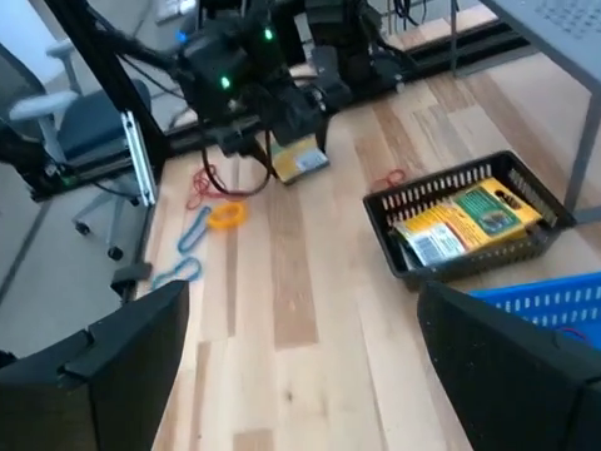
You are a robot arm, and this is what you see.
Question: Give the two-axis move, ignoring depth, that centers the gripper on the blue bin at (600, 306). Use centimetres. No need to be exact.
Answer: right 25 / down 11

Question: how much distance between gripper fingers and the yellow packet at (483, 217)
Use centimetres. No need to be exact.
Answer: 35

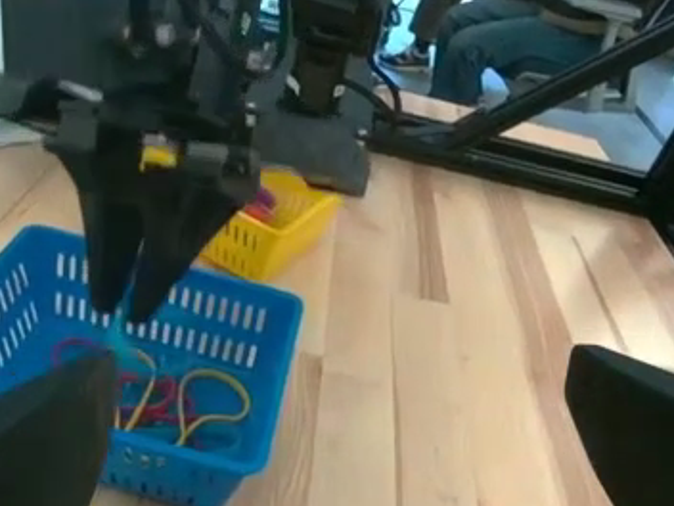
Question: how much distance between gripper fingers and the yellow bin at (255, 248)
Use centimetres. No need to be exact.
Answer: 29

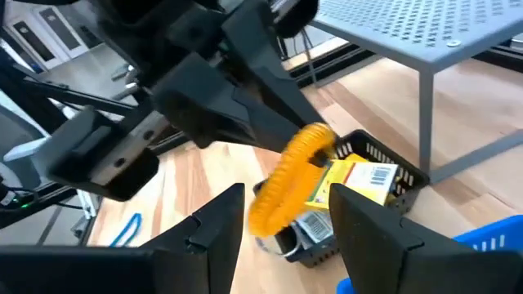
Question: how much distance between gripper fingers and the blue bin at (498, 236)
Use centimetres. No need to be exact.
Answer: 20

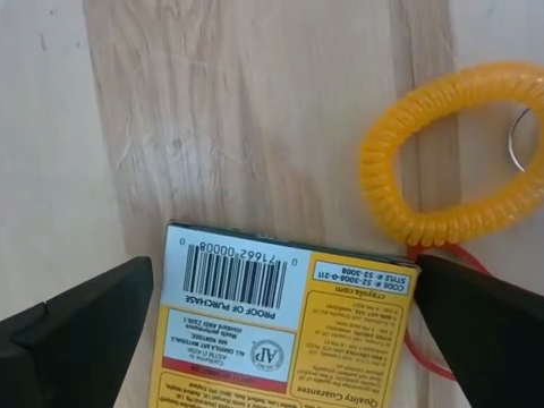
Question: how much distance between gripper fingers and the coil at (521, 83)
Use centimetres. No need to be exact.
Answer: 7

